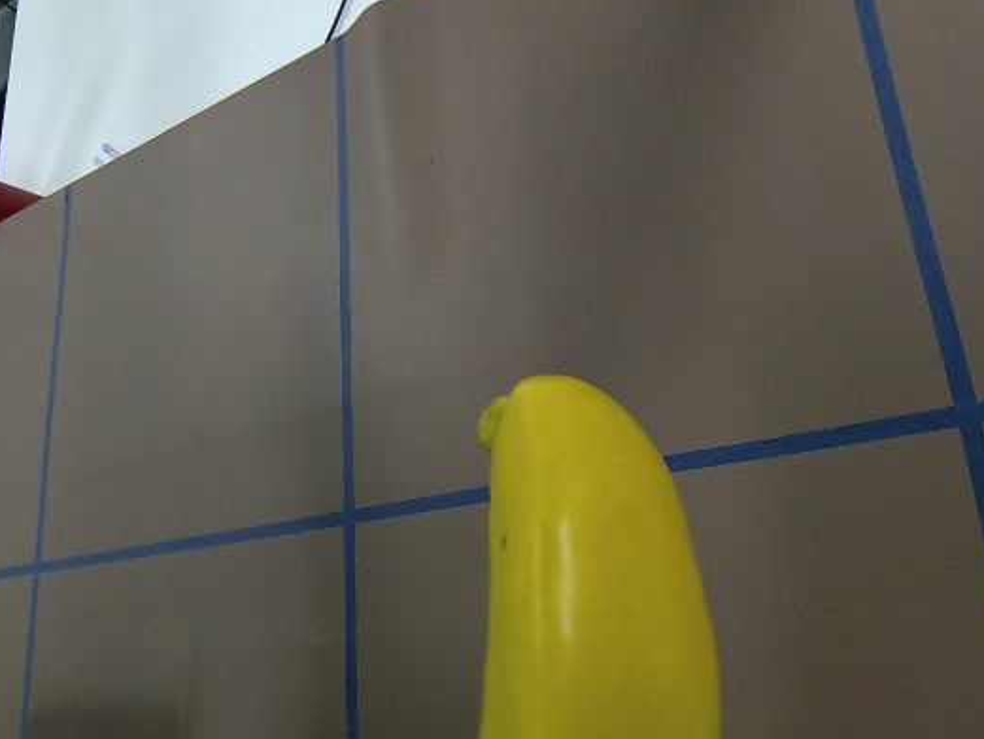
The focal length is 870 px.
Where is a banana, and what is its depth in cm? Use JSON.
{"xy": [603, 704], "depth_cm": 14.0}
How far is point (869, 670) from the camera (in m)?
0.414
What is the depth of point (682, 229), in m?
0.516
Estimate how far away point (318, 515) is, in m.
0.632
